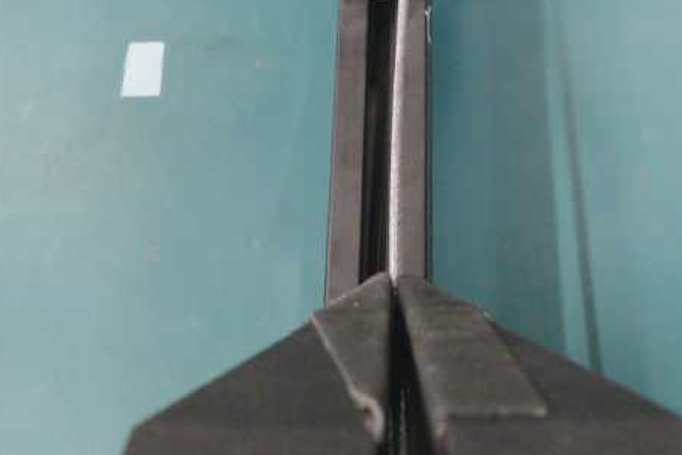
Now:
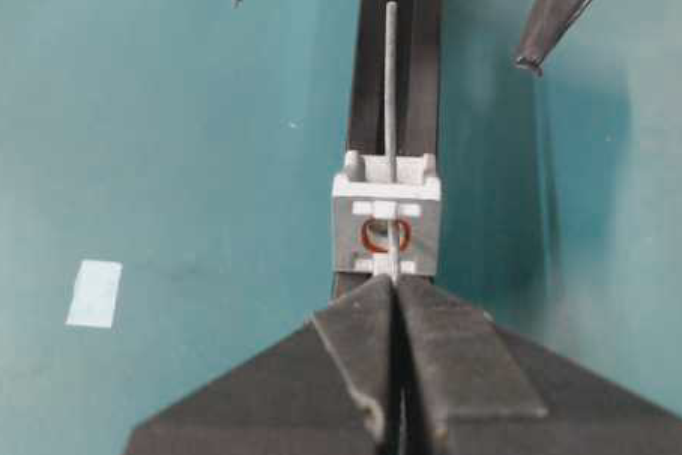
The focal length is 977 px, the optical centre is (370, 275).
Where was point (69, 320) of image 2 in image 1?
[122, 94]
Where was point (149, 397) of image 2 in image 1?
[198, 148]
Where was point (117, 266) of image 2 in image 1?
[162, 45]
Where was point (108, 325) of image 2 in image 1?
[158, 96]
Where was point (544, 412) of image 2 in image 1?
on the gripper
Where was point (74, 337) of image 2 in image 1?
[129, 106]
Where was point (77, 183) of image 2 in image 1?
out of view
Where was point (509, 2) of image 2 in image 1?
out of view
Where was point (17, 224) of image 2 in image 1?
[70, 19]
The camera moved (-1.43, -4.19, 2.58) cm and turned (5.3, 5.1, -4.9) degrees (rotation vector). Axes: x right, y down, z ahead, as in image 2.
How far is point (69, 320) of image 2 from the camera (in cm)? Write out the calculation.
In image 1: (122, 94)
Lens distortion: small
With the camera's turn undone = (122, 94) rotated by (-5.3, -5.1, 4.9) degrees = (44, 158)
Disparity in y = 158 - 320 = -162 px
Pixels from centre = 158 - 275 = -117 px
Depth = (focal length · move down - pixels from centre · move ahead) / disparity = (977 · (-4.19) - (-117) · 2.58) / (-162) = (-4093.63 - (-301.86)) / (-162) = -3791.77 / (-162) = 23.4 cm
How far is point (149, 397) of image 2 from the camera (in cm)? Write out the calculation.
In image 1: (198, 148)
Lens distortion: small
With the camera's turn undone = (198, 148) rotated by (-5.3, -5.1, 4.9) degrees = (116, 219)
Disparity in y = 219 - 397 = -178 px
Pixels from centre = 219 - 275 = -56 px
Depth = (focal length · move down - pixels from centre · move ahead) / disparity = (977 · (-4.19) - (-56) · 2.58) / (-178) = (-4093.63 - (-144.48)) / (-178) = -3949.15 / (-178) = 22.2 cm
